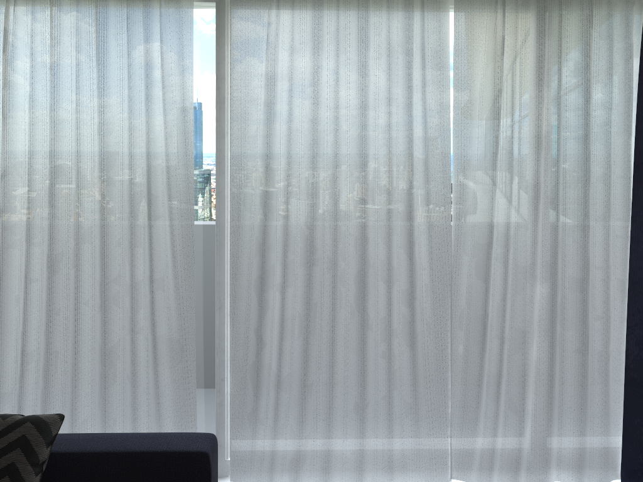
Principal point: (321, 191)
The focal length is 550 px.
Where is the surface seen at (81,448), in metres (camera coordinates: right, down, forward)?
(-0.94, 1.01, 2.19)

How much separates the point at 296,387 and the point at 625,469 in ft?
5.79

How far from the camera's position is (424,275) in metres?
2.81

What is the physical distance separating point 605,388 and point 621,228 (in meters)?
0.82

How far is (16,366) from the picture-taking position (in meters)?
2.82

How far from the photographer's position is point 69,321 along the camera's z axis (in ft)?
9.24

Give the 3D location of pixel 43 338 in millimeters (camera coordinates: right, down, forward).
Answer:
(-1412, 746, 2812)

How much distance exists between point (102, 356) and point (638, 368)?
8.88 feet

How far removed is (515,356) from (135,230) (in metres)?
2.03

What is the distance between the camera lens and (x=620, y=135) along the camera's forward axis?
282 cm

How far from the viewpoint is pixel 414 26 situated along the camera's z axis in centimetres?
278

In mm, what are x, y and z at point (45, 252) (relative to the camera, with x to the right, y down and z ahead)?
(-1403, 311, 2819)

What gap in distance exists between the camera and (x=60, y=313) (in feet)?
9.18

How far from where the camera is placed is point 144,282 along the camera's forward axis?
2.83 metres

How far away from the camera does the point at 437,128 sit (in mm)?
2779

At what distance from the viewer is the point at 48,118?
2815 millimetres

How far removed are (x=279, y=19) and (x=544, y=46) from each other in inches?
51.8

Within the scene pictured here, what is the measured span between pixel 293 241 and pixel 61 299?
1.21 meters
